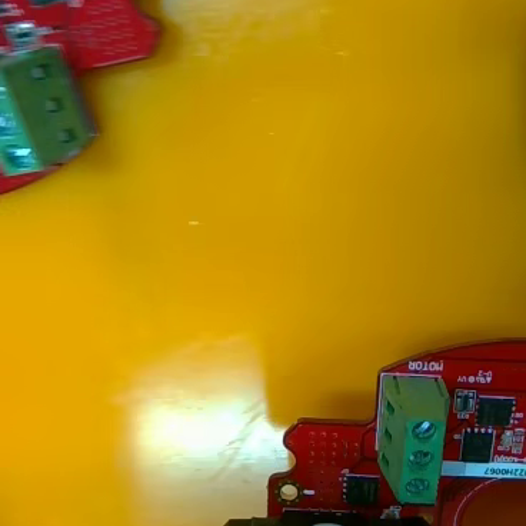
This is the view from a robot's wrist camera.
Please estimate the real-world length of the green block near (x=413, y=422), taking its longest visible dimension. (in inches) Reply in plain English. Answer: The longest visible dimension of the green block near (x=413, y=422) is 0.9 inches.
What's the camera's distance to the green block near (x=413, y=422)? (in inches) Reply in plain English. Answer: From the lens, the green block near (x=413, y=422) is about 3.6 inches away.
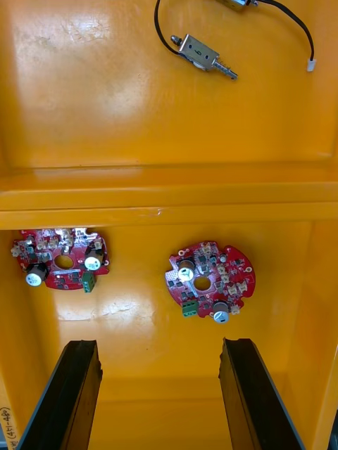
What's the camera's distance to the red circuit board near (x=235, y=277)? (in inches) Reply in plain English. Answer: From the lens, the red circuit board near (x=235, y=277) is about 11.0 inches away.
